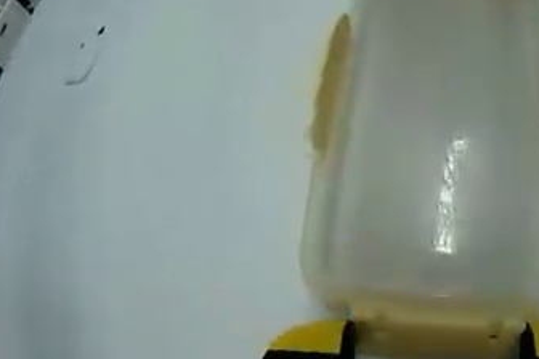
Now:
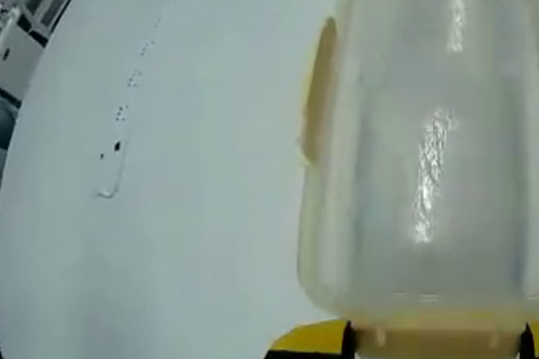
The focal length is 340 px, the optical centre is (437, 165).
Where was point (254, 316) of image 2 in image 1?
[210, 172]
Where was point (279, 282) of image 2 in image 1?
[254, 120]
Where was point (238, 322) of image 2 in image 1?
[187, 185]
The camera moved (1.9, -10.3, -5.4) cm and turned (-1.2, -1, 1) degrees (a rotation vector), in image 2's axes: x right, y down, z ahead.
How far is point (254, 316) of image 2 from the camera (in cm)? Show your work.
Match in image 1: (210, 172)
Lens distortion: too large to triangulate
Depth by eye ≈ 19.6 cm
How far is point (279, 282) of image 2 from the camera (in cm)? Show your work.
Match in image 1: (254, 120)
Lens distortion: too large to triangulate
Depth by eye ≈ 20.3 cm
